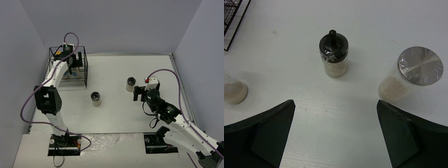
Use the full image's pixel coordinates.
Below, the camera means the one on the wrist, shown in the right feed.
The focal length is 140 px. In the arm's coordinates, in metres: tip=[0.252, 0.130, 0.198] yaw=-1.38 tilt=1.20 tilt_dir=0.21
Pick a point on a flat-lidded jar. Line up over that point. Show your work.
Flat-lidded jar: pixel (420, 66)
Spot straight below the gripper: (339, 119)
Offset right in the image: about 0.129 m
Offset up in the image: about 0.066 m
Image right, in the arm's axes = (cos(yaw), sin(yaw)) = (cos(-1.38), sin(-1.38)) = (0.190, -0.982)
Image up, in the arm's axes = (-sin(yaw), cos(yaw)) = (0.982, 0.190)
Move = offset right * image right + offset up * image up = 0.129 * (0.190, -0.982) + 0.066 * (0.982, 0.190) = (0.089, -0.114) m
Target = tip + move = (0.252, 0.130) + (0.089, -0.114) = (0.341, 0.016) m
Distance to move = sqrt(0.089^2 + (-0.114)^2) = 0.145 m
Lined up already (within 0.02 m)? 0.145 >= 0.02, so no
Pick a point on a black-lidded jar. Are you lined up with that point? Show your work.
Black-lidded jar: pixel (333, 52)
Spot straight below the gripper: (339, 119)
Offset right in the image: about -0.008 m
Offset up in the image: about 0.123 m
Image right, in the arm's axes = (cos(yaw), sin(yaw)) = (cos(-1.38), sin(-1.38)) = (0.190, -0.982)
Image up, in the arm's axes = (-sin(yaw), cos(yaw)) = (0.982, 0.190)
Move = offset right * image right + offset up * image up = -0.008 * (0.190, -0.982) + 0.123 * (0.982, 0.190) = (0.119, 0.031) m
Target = tip + move = (0.252, 0.130) + (0.119, 0.031) = (0.371, 0.161) m
Distance to move = sqrt(0.119^2 + 0.031^2) = 0.123 m
Lined up (within 0.02 m)? 0.123 >= 0.02, so no
